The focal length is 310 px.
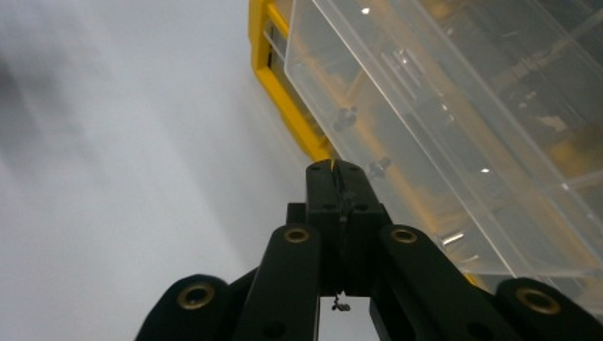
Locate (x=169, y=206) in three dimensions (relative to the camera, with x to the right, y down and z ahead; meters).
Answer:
(-0.138, 0.039, 0.326)

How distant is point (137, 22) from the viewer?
0.394 m

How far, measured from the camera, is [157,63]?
1.246 feet

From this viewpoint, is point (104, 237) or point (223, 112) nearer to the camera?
point (104, 237)

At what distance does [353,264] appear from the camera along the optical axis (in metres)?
0.081

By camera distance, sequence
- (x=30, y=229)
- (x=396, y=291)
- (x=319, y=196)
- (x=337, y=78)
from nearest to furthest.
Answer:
(x=396, y=291) → (x=319, y=196) → (x=337, y=78) → (x=30, y=229)

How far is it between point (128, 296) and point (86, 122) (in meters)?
0.194

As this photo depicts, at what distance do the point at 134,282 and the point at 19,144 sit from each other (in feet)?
0.629

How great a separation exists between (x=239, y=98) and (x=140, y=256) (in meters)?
0.208

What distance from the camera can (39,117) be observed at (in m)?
0.334

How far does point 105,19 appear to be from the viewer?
1.273 feet

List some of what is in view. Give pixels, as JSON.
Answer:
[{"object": "clear drawer", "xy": [454, 121]}]

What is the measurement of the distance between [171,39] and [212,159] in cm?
17.5

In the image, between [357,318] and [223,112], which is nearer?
[357,318]

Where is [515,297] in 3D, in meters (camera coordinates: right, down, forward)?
(0.040, 0.024, 0.057)

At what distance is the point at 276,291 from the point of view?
2.19 inches

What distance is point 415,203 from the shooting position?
9.43 inches

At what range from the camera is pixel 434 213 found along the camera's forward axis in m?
0.229
